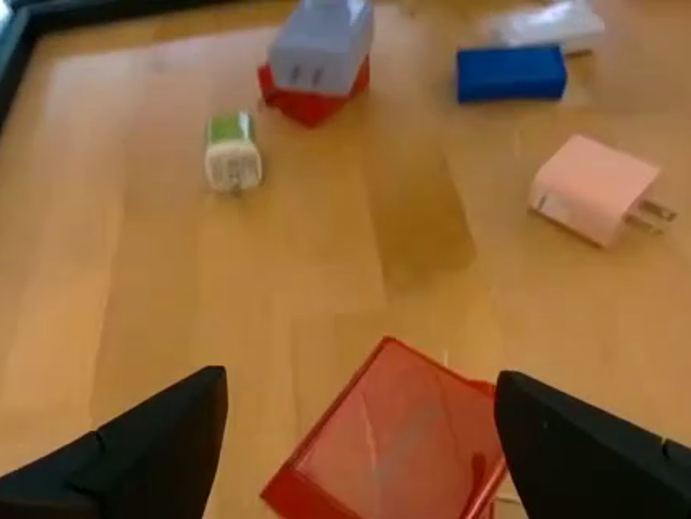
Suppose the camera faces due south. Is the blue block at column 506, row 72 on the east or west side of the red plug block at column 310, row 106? west
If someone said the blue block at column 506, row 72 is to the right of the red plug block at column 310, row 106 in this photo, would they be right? yes
